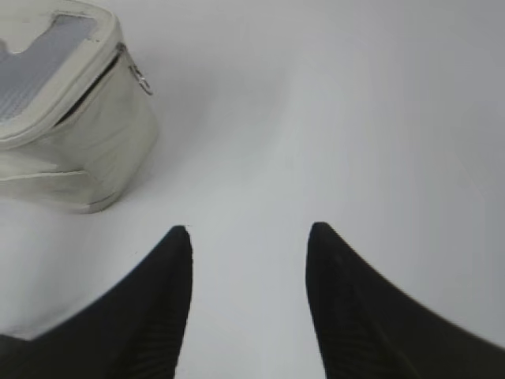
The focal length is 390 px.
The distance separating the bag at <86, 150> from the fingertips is 23.5 centimetres.
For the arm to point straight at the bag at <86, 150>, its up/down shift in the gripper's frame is 3.7 centimetres down.
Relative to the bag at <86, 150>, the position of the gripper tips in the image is lower.
